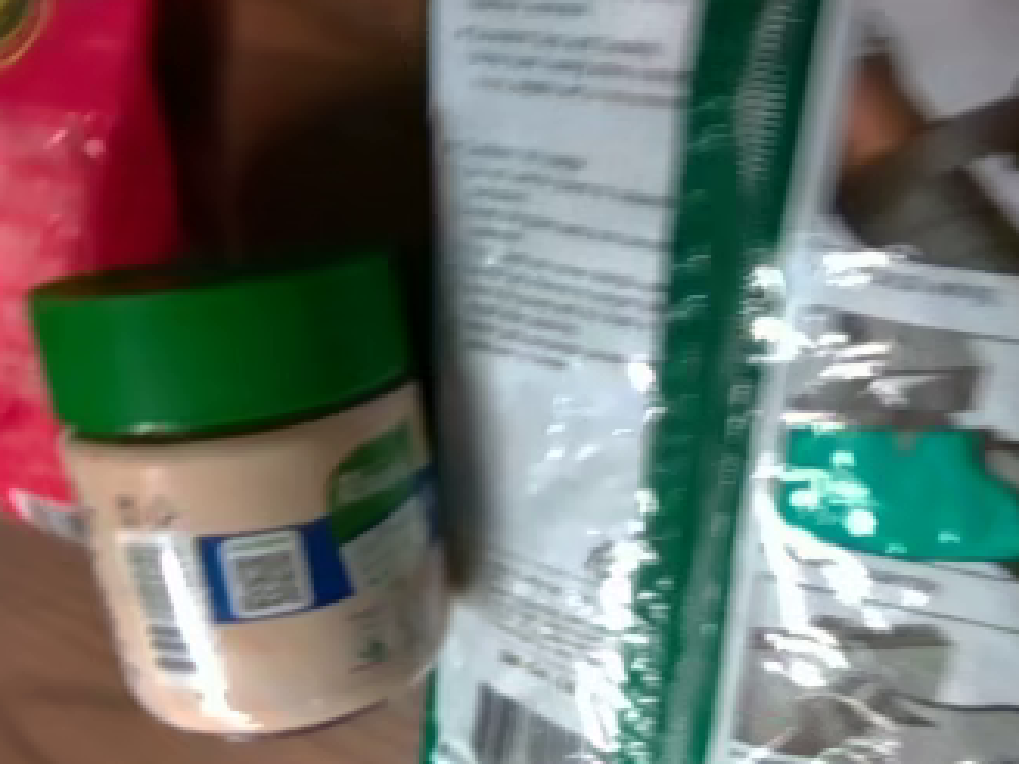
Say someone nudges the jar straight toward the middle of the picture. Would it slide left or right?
right
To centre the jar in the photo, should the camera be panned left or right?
left
